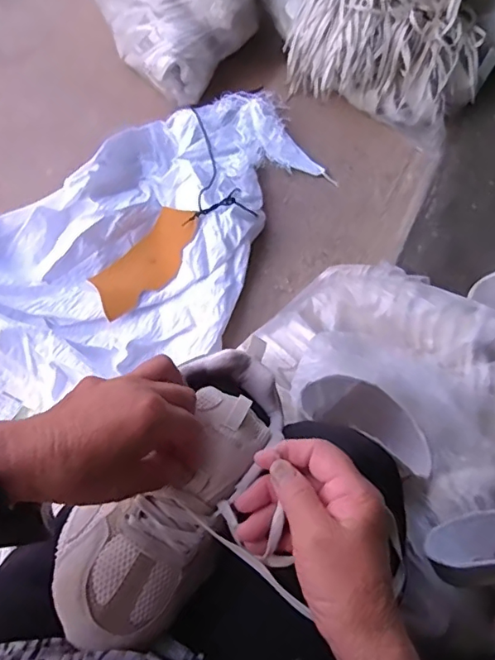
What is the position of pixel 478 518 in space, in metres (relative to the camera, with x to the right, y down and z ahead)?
(0.247, 0.203, 0.560)

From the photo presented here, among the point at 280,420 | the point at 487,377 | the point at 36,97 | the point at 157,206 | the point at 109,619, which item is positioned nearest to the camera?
the point at 109,619

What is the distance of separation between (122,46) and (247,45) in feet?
0.919

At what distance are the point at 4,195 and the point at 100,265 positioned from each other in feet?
0.980

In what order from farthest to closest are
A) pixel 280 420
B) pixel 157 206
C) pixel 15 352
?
pixel 157 206 > pixel 15 352 > pixel 280 420

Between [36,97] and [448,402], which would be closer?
[448,402]

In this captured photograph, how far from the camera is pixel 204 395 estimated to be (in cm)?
38.7

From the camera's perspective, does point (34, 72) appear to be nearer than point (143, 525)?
No

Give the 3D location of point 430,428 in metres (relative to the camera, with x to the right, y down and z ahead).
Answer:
(0.230, 0.125, 0.658)

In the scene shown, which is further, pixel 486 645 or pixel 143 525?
pixel 486 645

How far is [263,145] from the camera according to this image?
3.460 ft

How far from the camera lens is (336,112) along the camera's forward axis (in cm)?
112.0

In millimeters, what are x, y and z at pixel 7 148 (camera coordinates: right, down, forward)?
(-487, -366, 1075)

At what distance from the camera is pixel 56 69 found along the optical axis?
119.1 cm

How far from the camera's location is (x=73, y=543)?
0.372 metres

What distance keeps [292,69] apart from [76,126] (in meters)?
0.477

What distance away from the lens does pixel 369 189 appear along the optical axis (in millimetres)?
1047

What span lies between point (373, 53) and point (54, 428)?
0.985m

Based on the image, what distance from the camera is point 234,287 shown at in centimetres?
89.6

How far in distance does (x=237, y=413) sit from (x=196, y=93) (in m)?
0.944

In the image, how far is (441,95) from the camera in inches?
41.52

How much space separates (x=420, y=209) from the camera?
101.5 centimetres

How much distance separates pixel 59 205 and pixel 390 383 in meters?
0.656
